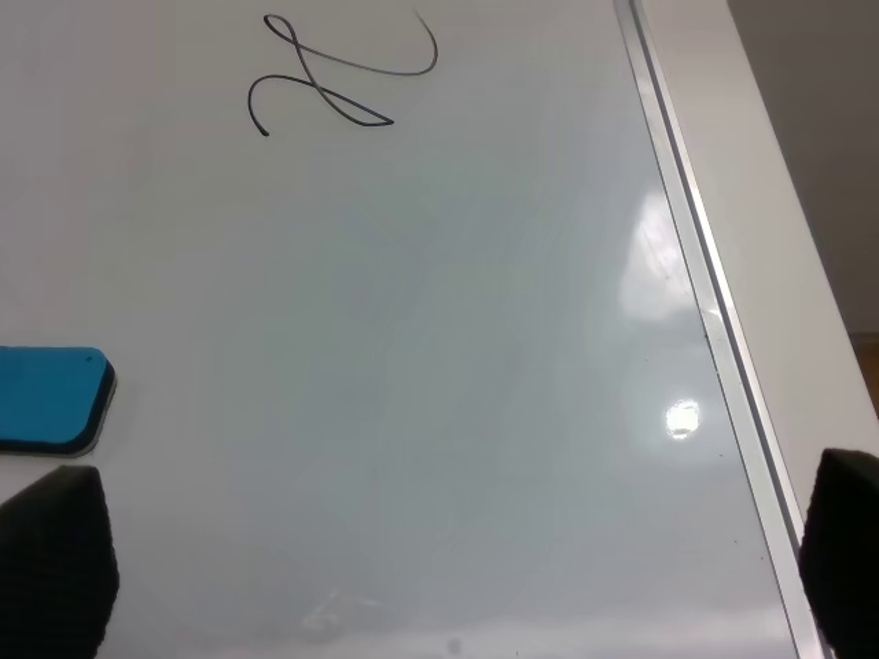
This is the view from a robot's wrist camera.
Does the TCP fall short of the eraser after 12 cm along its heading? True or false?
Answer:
True
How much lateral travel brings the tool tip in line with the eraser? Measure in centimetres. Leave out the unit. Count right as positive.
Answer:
-18.6
